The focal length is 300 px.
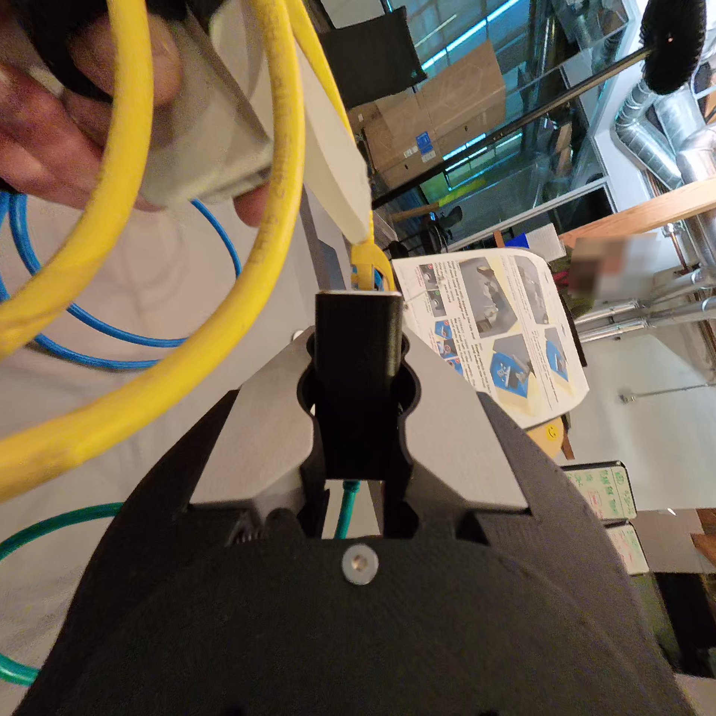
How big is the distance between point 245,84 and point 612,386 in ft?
16.09

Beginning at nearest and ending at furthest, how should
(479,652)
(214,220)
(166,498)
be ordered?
(479,652), (166,498), (214,220)

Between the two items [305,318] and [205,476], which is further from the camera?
[305,318]

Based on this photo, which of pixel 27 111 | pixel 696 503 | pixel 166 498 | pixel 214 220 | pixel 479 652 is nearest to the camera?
pixel 479 652

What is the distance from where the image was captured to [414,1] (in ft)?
14.33

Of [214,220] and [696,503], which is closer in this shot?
[214,220]

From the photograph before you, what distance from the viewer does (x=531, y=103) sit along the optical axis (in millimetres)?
4058

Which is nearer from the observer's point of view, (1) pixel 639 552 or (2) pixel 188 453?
(2) pixel 188 453

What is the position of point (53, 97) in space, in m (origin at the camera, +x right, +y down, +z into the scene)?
(-0.095, -0.081, 0.093)

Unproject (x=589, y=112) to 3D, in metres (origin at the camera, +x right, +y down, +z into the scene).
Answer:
(2.536, -2.687, 3.287)

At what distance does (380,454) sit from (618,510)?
1.67 meters

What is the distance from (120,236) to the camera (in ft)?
0.92

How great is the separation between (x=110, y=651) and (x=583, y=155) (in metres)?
5.26

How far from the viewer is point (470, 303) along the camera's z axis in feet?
1.48

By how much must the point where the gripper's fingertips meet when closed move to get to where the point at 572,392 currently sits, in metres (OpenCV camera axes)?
(0.366, 0.074, 0.359)

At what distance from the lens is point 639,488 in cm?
366.6

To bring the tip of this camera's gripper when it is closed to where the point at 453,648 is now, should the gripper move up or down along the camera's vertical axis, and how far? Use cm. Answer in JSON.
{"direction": "down", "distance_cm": 5.5}

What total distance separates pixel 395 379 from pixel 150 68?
0.09 m

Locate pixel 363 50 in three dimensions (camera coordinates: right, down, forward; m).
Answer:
(0.020, -1.072, 1.047)

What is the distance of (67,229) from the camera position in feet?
0.80

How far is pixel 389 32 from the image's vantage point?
3.472 feet

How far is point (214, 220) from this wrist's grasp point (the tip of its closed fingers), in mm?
270

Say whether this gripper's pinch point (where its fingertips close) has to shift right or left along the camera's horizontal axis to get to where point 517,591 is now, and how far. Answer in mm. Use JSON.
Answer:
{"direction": "right", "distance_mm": 24}

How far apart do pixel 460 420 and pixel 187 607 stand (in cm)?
6.9

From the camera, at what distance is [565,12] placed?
147.29 inches

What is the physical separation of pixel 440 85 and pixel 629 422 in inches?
175.50

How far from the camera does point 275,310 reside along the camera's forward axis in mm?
447
